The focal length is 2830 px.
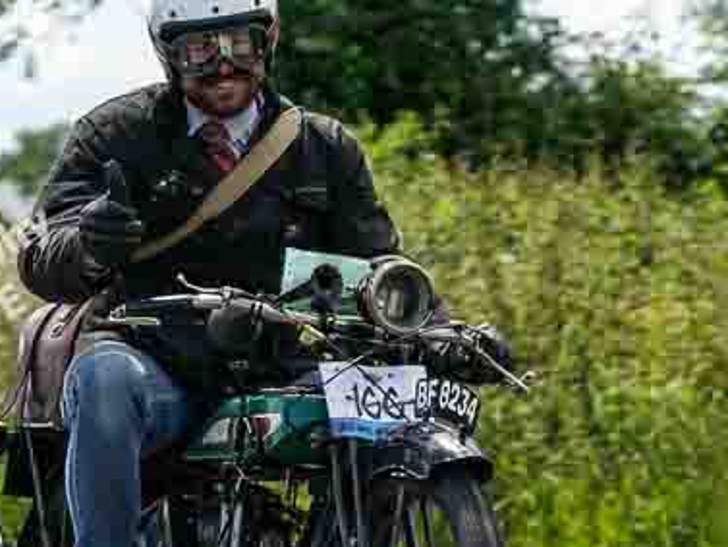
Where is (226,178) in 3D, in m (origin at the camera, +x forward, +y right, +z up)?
(7.49, -0.36, 0.25)

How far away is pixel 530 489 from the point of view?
13.7 metres

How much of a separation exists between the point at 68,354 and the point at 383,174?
9094 millimetres

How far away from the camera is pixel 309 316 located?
7.12m

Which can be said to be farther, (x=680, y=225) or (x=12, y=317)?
(x=12, y=317)

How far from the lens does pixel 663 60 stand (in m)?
21.0

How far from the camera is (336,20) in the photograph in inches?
846

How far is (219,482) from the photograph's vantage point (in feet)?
24.2

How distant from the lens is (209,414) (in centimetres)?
736

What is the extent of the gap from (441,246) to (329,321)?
784cm

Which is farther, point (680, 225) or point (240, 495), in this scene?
point (680, 225)

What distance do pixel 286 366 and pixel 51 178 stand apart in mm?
842

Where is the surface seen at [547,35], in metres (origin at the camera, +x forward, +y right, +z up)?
(21.80, 1.41, 1.83)

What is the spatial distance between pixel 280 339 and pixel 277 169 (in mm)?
466

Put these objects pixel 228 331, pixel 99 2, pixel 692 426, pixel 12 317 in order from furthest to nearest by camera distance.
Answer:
pixel 99 2 > pixel 12 317 > pixel 692 426 > pixel 228 331

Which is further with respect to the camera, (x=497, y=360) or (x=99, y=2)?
(x=99, y=2)

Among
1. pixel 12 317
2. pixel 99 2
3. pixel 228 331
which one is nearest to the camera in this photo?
pixel 228 331

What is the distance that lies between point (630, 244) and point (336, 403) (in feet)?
26.0

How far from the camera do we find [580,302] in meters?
14.2

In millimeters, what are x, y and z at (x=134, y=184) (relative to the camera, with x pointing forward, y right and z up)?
(7533, -610, 236)

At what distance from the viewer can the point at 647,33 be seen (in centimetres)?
2096

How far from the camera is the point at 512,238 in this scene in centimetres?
1483

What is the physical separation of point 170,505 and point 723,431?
613 cm
